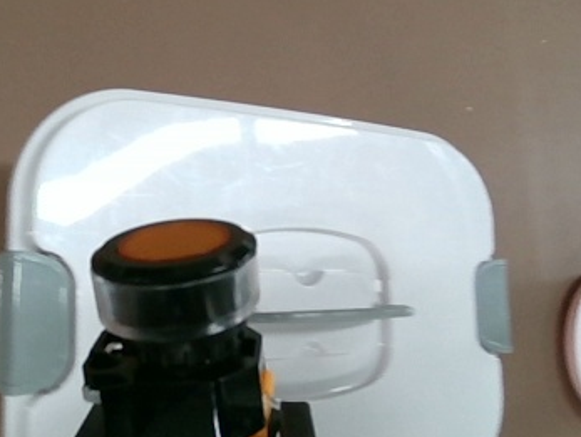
The camera sees the point at (116, 260) at a depth of 136 mm.
The distance from the camera to the point at (402, 41) minus the distance to the point at (379, 308) comes out to 252 mm.
The distance separating the point at (262, 99) and the point at (116, 260) is roughly 433 mm.
A straight line from the point at (379, 308) to the point at (576, 429) would be 464 mm long.
